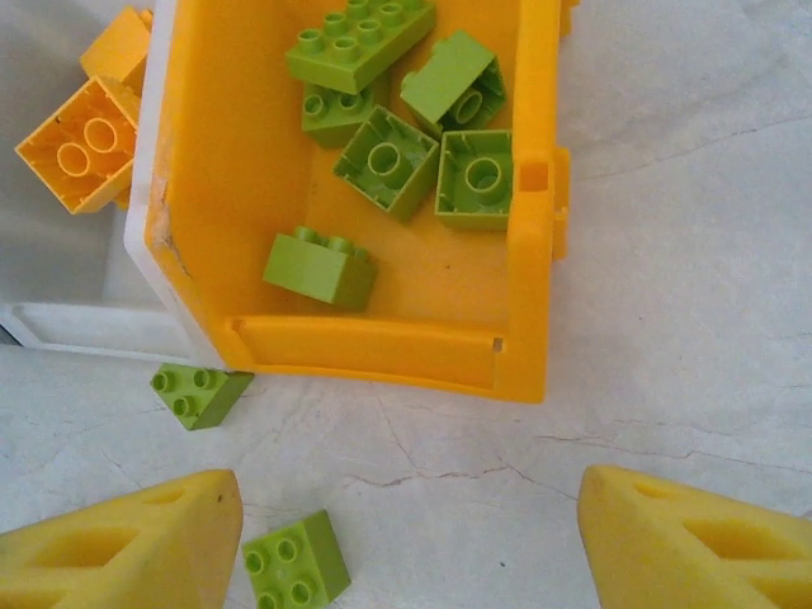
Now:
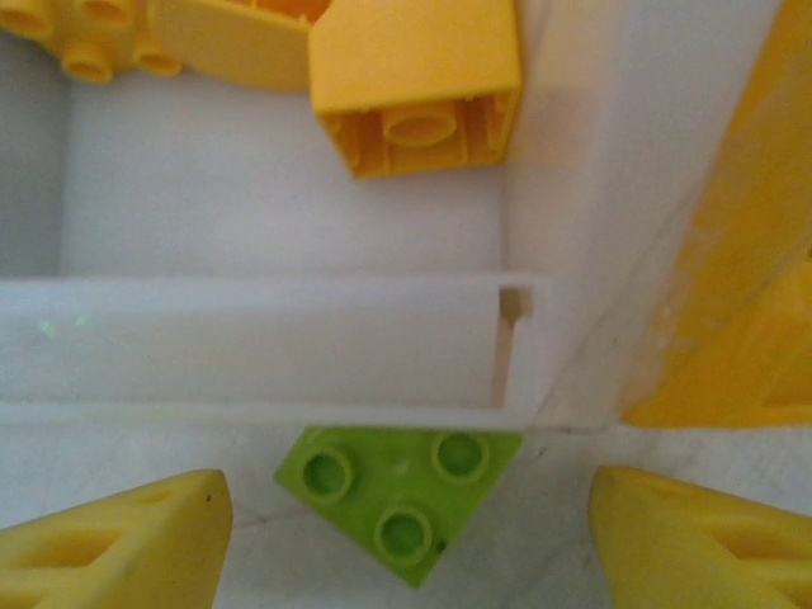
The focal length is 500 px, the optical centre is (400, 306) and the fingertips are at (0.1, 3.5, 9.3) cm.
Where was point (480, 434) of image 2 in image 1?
[204, 369]
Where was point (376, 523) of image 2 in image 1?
[174, 401]
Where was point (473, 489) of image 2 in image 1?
[205, 391]
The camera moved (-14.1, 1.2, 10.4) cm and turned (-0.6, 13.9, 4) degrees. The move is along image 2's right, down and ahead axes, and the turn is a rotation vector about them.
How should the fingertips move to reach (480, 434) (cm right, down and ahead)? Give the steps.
In image 1: (204, 369)
Lens distortion: small
Corrected for the turn = (204, 369) rotated by (0.6, -13.9, -4) degrees = (52, 392)
Parallax in x = 52 − 480 = -428 px
Pixels from centre = 52 − 400 = -348 px
Depth = (focal length × move right − pixels from centre × move ahead) ÷ parallax = (500 × (-14.1) − (-348) × 10.4) ÷ (-428) = (-7050 − (-3619.2)) ÷ (-428) = -3430.8 ÷ (-428) = 8.0 cm
Right of the camera = (x − centre x) × depth ÷ focal length = (480 − 400) × 8.0 ÷ 500 = 1.3 cm
Down from the camera = (y − centre y) × depth ÷ focal length = (434 − 306) × 8.0 ÷ 500 = 2.0 cm
From the fingertips = (right, down, depth) − fingertips = (1.3, 2.0, 8.0) − (0.1, 3.5, 9.3) = (1.2, -1.5, -1.3) cm
Would the fingertips close on that exact spot? no
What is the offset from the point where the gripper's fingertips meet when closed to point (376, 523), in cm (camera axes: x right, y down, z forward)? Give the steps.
In image 1: (174, 401)
Lens distortion: small
Corrected for the turn = (174, 401) rotated by (0.6, -13.9, -4) degrees = (16, 433)
Parallax in x = 16 − 376 = -360 px
Pixels from centre = 16 − 400 = -384 px
Depth = (focal length × move right − pixels from centre × move ahead) ÷ parallax = (500 × (-14.1) − (-384) × 10.4) ÷ (-360) = (-7050 − (-3993.6)) ÷ (-360) = -3056.4 ÷ (-360) = 8.5 cm
Right of the camera = (x − centre x) × depth ÷ focal length = (376 − 400) × 8.5 ÷ 500 = -0.4 cm
Down from the camera = (y − centre y) × depth ÷ focal length = (523 − 306) × 8.5 ÷ 500 = 3.7 cm
From the fingertips = (right, down, depth) − fingertips = (-0.4, 3.7, 8.5) − (0.1, 3.5, 9.3) = (-0.5, 0.2, -0.8) cm
Would the fingertips close on that exact spot? yes
